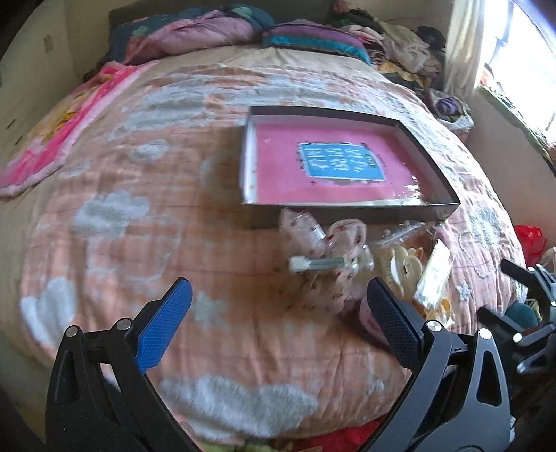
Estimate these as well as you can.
<question>Need depth of the patterned fabric bow located at (326, 243) from the camera.</question>
<answer>Around 6.7 inches</answer>
<question>The spot at (168, 379) is it farther from camera than the spot at (302, 48)?</question>
<answer>No</answer>
<question>Tell me if the spot at (209, 290) is nearer to the camera than 20 inches.</question>
<answer>Yes</answer>
<question>How far into the scene is the spot at (232, 388), counting from the camera?</question>
<answer>Around 5.8 inches</answer>
<question>If you stretched a string from the patterned fabric bow located at (326, 243) straight to the spot at (216, 336), how long would it be?</question>
<answer>Around 5.1 inches</answer>
<question>How far into the scene is the spot at (308, 400), counting from the camera?</question>
<answer>Around 5.8 inches</answer>
<question>whether the spot at (204, 220) is farther from the viewer than the spot at (216, 336)</question>
<answer>Yes</answer>
